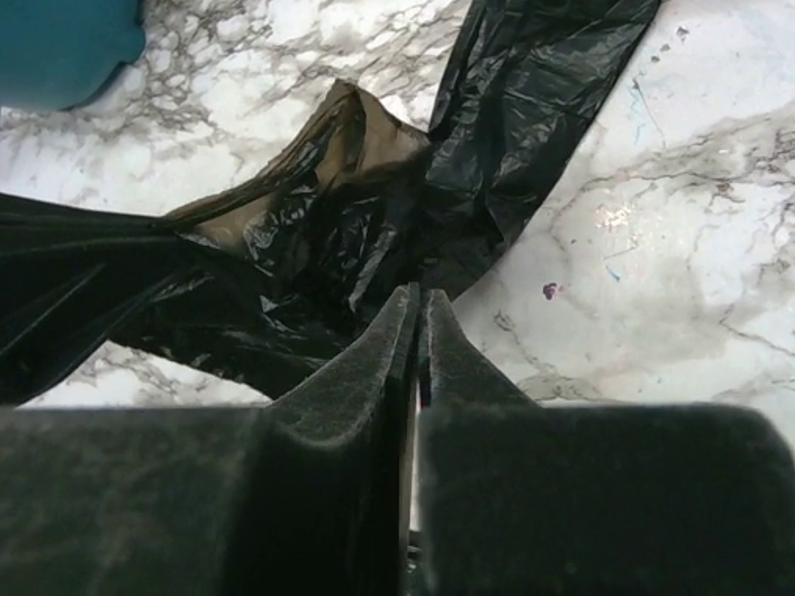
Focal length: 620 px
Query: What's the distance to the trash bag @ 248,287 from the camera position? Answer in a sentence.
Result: In camera coordinates, the trash bag @ 248,287 has a depth of 0.236 meters.
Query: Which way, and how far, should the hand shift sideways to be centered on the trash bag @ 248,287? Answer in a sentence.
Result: The left-right offset of the trash bag @ 248,287 with respect to the end effector is 0.070 meters left.
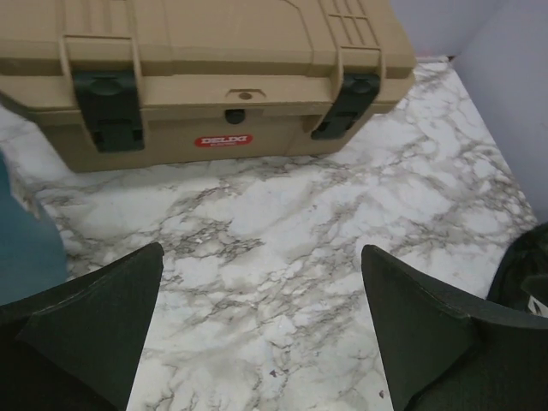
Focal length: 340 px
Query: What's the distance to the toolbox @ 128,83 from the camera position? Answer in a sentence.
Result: In camera coordinates, the toolbox @ 128,83 has a depth of 0.291 meters.
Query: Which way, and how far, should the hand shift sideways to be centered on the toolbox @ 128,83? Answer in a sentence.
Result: The left-right offset of the toolbox @ 128,83 with respect to the end effector is 0.122 meters left.
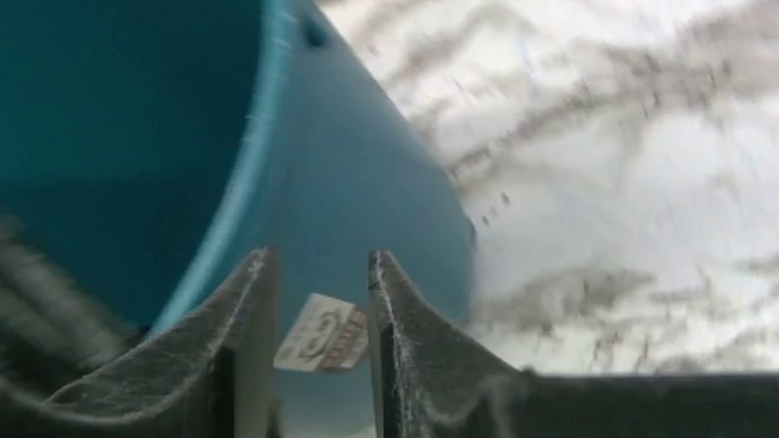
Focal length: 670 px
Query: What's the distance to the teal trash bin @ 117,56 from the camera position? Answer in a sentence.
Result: In camera coordinates, the teal trash bin @ 117,56 has a depth of 0.369 meters.
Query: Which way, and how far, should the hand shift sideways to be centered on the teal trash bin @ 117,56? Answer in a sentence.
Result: The left-right offset of the teal trash bin @ 117,56 with respect to the end effector is 0.123 meters left.
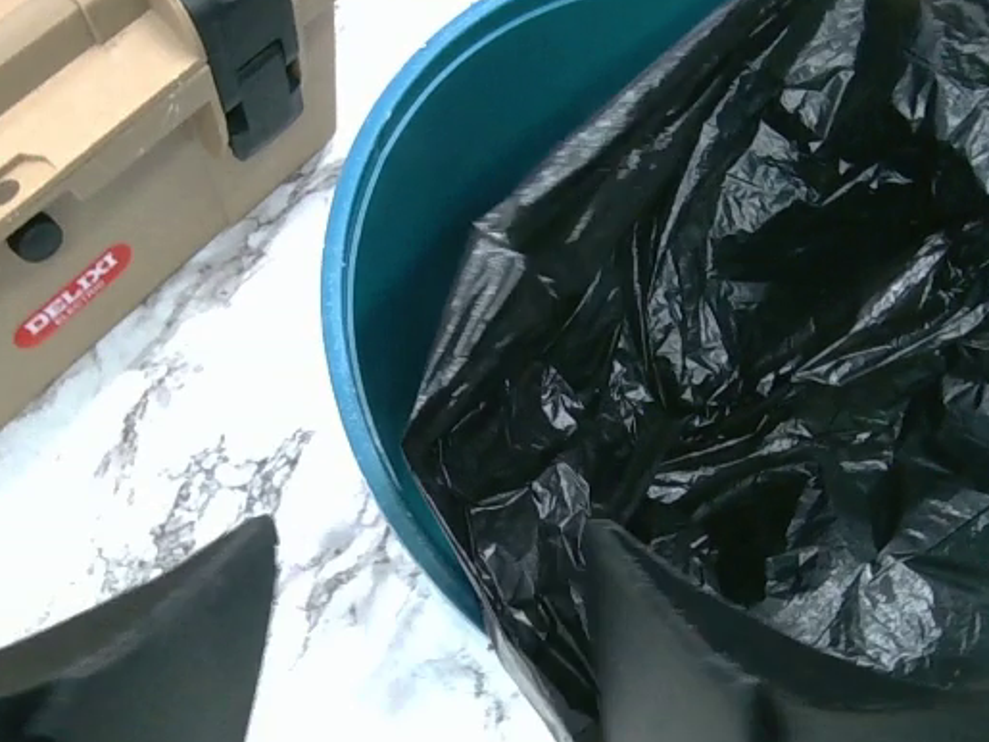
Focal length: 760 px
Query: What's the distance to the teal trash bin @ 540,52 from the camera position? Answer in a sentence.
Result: In camera coordinates, the teal trash bin @ 540,52 has a depth of 0.253 meters.
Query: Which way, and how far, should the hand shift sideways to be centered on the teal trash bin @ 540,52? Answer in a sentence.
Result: The left-right offset of the teal trash bin @ 540,52 with respect to the end effector is 0.033 meters right.
